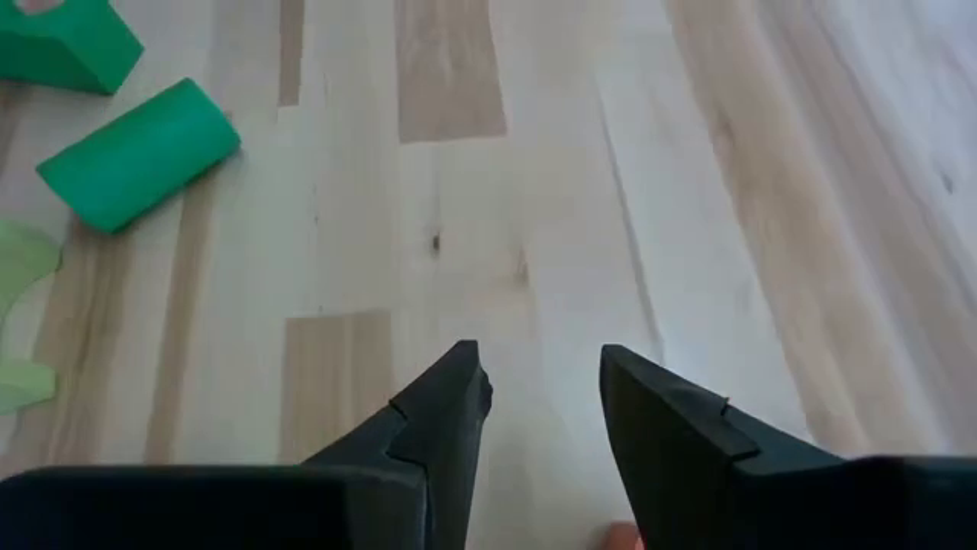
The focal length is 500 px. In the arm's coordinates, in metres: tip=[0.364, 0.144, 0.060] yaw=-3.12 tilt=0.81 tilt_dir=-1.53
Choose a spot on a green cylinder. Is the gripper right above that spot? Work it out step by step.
Green cylinder: at (138, 153)
Going straight down, the gripper lands at: (532, 417)
Offset right in the image ≈ -0.140 m
Offset up in the image ≈ 0.087 m
Image right, in the arm's axes = (cos(yaw), sin(yaw)) = (cos(-3.12), sin(-3.12)) = (-1.000, -0.022)
Image up, in the arm's axes = (-sin(yaw), cos(yaw)) = (0.022, -1.000)
Move = offset right × image right + offset up × image up = -0.140 × (-1.000, -0.022) + 0.087 × (0.022, -1.000) = (0.142, -0.084) m
Target = tip + move = (0.364, 0.144) + (0.142, -0.084) = (0.506, 0.060) m
Distance to move = √(0.142² + (-0.084)²) = 0.165 m
Lined up (within 0.02 m)? 0.165 ≥ 0.02, so no
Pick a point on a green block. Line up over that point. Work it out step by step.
Green block: at (69, 37)
Going straight down, the gripper lands at: (532, 417)
Offset right in the image ≈ -0.180 m
Offset up in the image ≈ 0.140 m
Image right, in the arm's axes = (cos(yaw), sin(yaw)) = (cos(-3.12), sin(-3.12)) = (-1.000, -0.022)
Image up, in the arm's axes = (-sin(yaw), cos(yaw)) = (0.022, -1.000)
Move = offset right × image right + offset up × image up = -0.180 × (-1.000, -0.022) + 0.140 × (0.022, -1.000) = (0.183, -0.136) m
Target = tip + move = (0.364, 0.144) + (0.183, -0.136) = (0.547, 0.008) m
Distance to move = √(0.183² + (-0.136)²) = 0.228 m
Lined up before moving (within 0.02 m)? 0.228 ≥ 0.02, so no
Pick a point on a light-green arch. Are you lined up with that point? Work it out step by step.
Light-green arch: at (19, 258)
Going straight down, the gripper lands at: (532, 417)
Offset right in the image ≈ -0.178 m
Offset up in the image ≈ 0.050 m
Image right, in the arm's axes = (cos(yaw), sin(yaw)) = (cos(-3.12), sin(-3.12)) = (-1.000, -0.022)
Image up, in the arm's axes = (-sin(yaw), cos(yaw)) = (0.022, -1.000)
Move = offset right × image right + offset up × image up = -0.178 × (-1.000, -0.022) + 0.050 × (0.022, -1.000) = (0.179, -0.046) m
Target = tip + move = (0.364, 0.144) + (0.179, -0.046) = (0.543, 0.098) m
Distance to move = √(0.179² + (-0.046)²) = 0.185 m
Lined up (within 0.02 m)? 0.185 ≥ 0.02, so no
